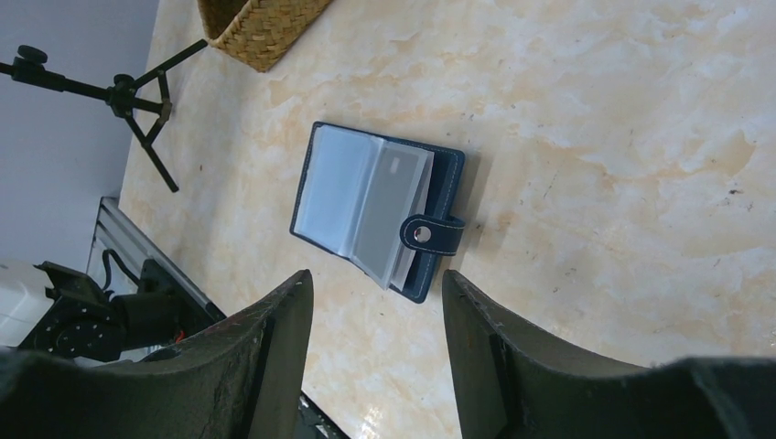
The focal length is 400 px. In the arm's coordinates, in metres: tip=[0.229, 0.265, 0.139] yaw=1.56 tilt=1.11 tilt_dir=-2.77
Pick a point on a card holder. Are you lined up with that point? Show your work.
Card holder: at (429, 232)
Spot straight below the gripper: (501, 273)
Offset right in the picture ≈ -0.030 m
Offset up in the picture ≈ 0.025 m
Picture right, in the arm's axes = (cos(yaw), sin(yaw)) = (cos(1.56), sin(1.56)) = (0.011, 1.000)
Picture up, in the arm's axes = (-sin(yaw), cos(yaw)) = (-1.000, 0.011)
Move = offset right · picture right + offset up · picture up = -0.030 · (0.011, 1.000) + 0.025 · (-1.000, 0.011) = (-0.025, -0.030) m
Target = tip + move = (0.229, 0.265) + (-0.025, -0.030) = (0.204, 0.235) m
Distance to move = √((-0.025)² + (-0.030)²) = 0.039 m
Lined up (within 0.02 m)? 0.039 ≥ 0.02, so no
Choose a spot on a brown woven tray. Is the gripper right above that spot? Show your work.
Brown woven tray: at (254, 27)
Spot straight below the gripper: (501, 273)
Offset right in the picture ≈ -0.194 m
Offset up in the picture ≈ 0.211 m
Picture right, in the arm's axes = (cos(yaw), sin(yaw)) = (cos(1.56), sin(1.56)) = (0.011, 1.000)
Picture up, in the arm's axes = (-sin(yaw), cos(yaw)) = (-1.000, 0.011)
Move = offset right · picture right + offset up · picture up = -0.194 · (0.011, 1.000) + 0.211 · (-1.000, 0.011) = (-0.213, -0.192) m
Target = tip + move = (0.229, 0.265) + (-0.213, -0.192) = (0.016, 0.073) m
Distance to move = √((-0.213)² + (-0.192)²) = 0.287 m
Lined up (within 0.02 m)? 0.287 ≥ 0.02, so no
